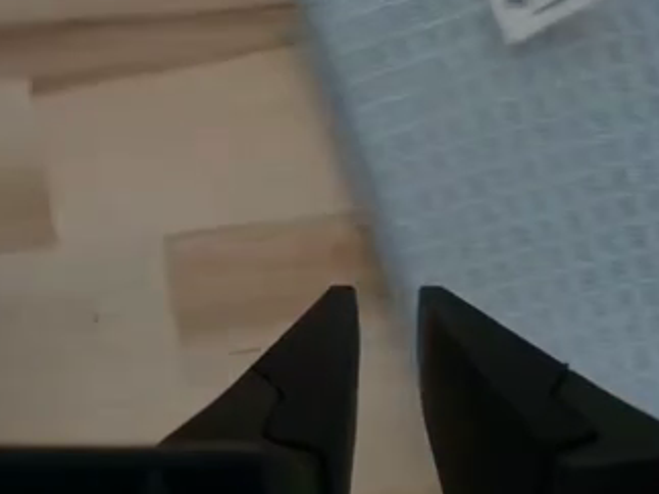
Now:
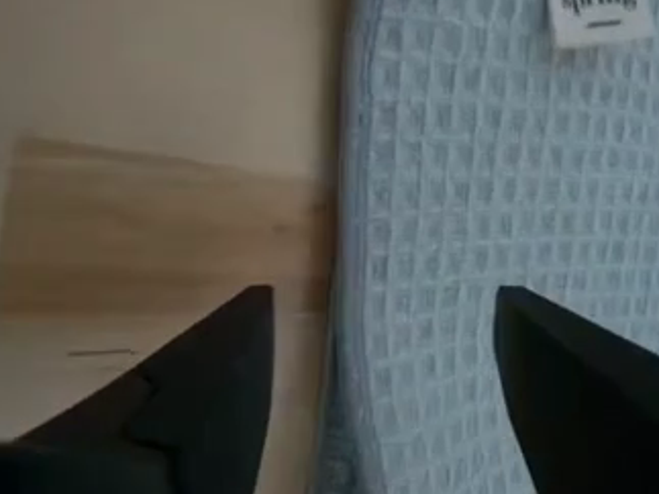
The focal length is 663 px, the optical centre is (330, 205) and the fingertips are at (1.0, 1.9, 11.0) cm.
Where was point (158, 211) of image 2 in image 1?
[252, 255]
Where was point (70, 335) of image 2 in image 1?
[228, 340]
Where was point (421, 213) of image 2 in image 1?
[441, 212]
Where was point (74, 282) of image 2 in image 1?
[218, 309]
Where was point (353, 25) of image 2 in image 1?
[329, 101]
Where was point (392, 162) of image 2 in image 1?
[397, 182]
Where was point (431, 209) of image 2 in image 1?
[450, 207]
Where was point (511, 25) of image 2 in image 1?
[465, 43]
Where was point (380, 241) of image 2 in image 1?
[410, 243]
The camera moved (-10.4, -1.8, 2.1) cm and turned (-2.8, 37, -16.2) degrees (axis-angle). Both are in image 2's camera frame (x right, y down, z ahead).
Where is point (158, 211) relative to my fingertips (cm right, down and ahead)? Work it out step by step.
Match in image 1: (252, 255)
Lens distortion: small
With the camera's turn undone = (252, 255) rotated by (2.8, -37, 16.2) degrees = (-307, 124)
Shift in x = -307 - 158 = -465 px
Pixels from centre = -307 - 330 = -637 px
Depth = (focal length * move right - pixels from centre * move ahead) / shift = (663 * (-10.4) - (-637) * 2.1) / (-465) = (-6895.2 - (-1337.7)) / (-465) = -5557.5 / (-465) = 12.0 cm
Right of the camera = (x - centre x) * depth / focal length = (158 - 330) * 12.0 / 663 = -3.1 cm
Down from the camera = (y - centre y) * depth / focal length = (211 - 205) * 12.0 / 663 = 0.1 cm
From the fingertips = (right, down, depth) - fingertips = (-3.1, 0.1, 12.0) - (1.0, 1.9, 11.0) = (-4.1, -1.8, 1.0) cm
Between the fingers? no
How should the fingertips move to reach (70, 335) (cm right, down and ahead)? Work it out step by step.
Match in image 1: (228, 340)
Lens distortion: small
With the camera's turn undone = (228, 340) rotated by (2.8, -37, 16.2) degrees = (-392, 229)
Shift in x = -392 - 70 = -462 px
Pixels from centre = -392 - 330 = -722 px
Depth = (focal length * move right - pixels from centre * move ahead) / shift = (663 * (-10.4) - (-722) * 2.1) / (-462) = (-6895.2 - (-1516.2)) / (-462) = -5379 / (-462) = 11.6 cm
Right of the camera = (x - centre x) * depth / focal length = (70 - 330) * 11.6 / 663 = -4.5 cm
Down from the camera = (y - centre y) * depth / focal length = (335 - 205) * 11.6 / 663 = 2.3 cm
From the fingertips = (right, down, depth) - fingertips = (-4.5, 2.3, 11.6) - (1.0, 1.9, 11.0) = (-5.5, 0.4, 0.6) cm
Between the fingers? no
